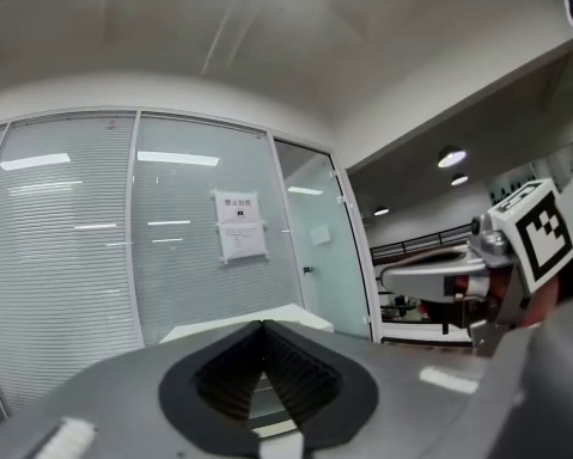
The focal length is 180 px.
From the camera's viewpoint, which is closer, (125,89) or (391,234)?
(125,89)

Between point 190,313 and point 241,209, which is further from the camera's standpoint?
point 241,209

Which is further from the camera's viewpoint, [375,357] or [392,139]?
[392,139]

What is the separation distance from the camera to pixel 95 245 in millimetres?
600

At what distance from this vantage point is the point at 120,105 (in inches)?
30.84

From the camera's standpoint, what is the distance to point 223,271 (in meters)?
0.998

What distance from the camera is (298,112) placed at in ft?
6.446

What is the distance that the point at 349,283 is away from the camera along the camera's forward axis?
194.8 centimetres

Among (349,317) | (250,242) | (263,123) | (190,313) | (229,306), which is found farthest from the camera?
(349,317)

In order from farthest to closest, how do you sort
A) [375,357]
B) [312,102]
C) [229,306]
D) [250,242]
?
[312,102] → [250,242] → [229,306] → [375,357]

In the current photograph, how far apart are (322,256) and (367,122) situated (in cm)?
169.0

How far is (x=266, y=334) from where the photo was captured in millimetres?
98

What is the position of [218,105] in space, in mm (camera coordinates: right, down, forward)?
(-549, -1083, 1304)

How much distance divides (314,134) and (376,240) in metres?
5.423

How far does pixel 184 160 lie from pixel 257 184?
1.807ft

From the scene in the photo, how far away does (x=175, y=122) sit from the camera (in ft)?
3.427

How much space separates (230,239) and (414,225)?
6.161m

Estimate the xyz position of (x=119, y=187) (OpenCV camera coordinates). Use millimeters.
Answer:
(-930, -254, 738)

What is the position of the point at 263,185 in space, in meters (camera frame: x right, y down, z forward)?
(-0.169, -0.338, 1.355)

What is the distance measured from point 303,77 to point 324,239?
87.87 inches

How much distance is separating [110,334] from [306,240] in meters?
2.213

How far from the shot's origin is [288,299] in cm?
122.3

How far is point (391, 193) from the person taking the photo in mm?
5517
